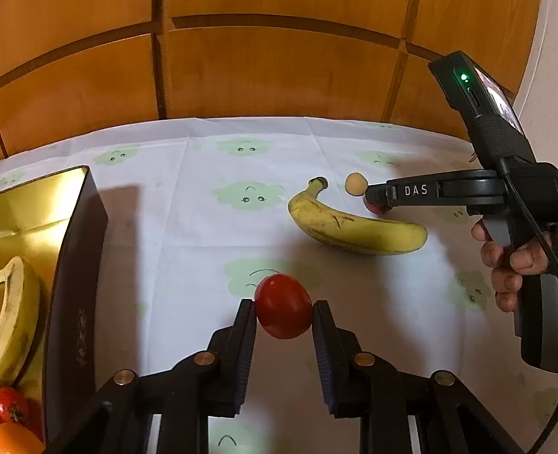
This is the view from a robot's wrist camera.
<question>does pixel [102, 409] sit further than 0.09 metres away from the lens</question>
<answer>No.</answer>
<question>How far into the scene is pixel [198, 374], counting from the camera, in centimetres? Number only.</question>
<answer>6.9</answer>
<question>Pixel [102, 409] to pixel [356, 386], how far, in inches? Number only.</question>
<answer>3.0</answer>
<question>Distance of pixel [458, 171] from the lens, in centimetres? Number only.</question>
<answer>12.1</answer>
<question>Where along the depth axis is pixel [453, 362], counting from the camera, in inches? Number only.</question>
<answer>5.7</answer>
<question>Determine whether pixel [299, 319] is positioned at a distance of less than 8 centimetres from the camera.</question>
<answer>No.</answer>
